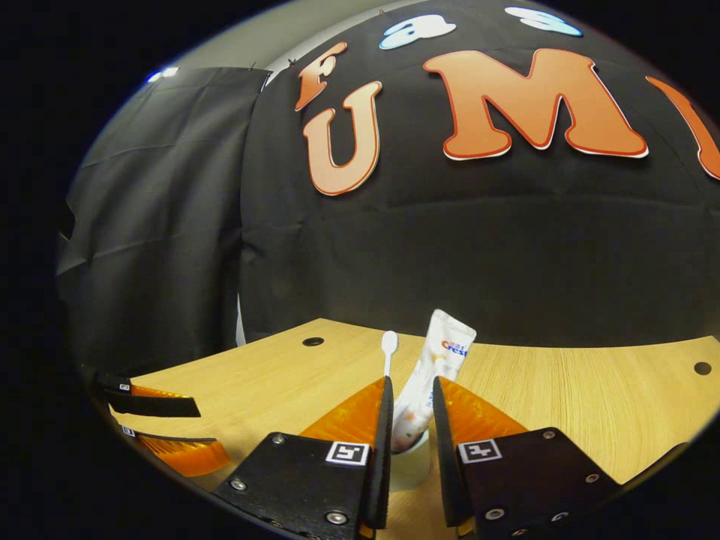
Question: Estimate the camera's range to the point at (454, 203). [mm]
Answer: about 369 millimetres

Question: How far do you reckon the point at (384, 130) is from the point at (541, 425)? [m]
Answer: about 0.617 metres

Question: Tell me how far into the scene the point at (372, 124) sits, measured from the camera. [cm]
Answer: about 43.4 centimetres

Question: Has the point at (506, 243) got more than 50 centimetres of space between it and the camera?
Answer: nope

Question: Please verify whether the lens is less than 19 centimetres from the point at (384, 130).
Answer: nope

